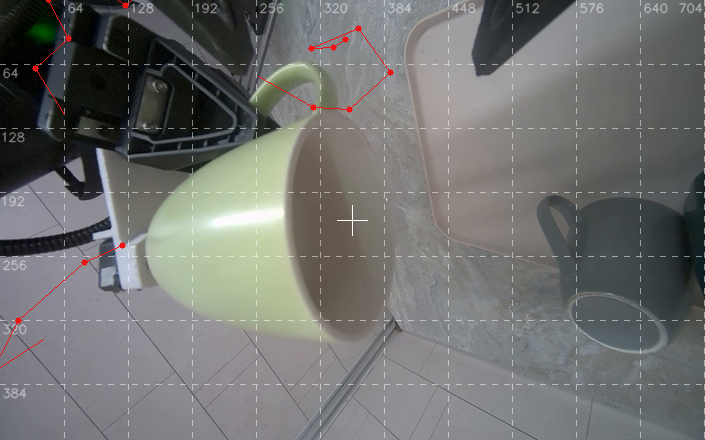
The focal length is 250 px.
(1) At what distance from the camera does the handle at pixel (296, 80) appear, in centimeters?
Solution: 11.8
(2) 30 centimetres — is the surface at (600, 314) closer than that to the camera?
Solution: Yes.
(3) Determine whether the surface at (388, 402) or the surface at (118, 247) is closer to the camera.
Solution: surface at (118, 247)
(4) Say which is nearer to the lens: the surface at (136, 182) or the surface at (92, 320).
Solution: surface at (136, 182)
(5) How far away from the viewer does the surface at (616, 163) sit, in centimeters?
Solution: 20.1
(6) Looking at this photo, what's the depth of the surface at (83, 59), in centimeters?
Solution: 12.3
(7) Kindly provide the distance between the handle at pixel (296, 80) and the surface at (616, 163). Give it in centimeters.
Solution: 26.7
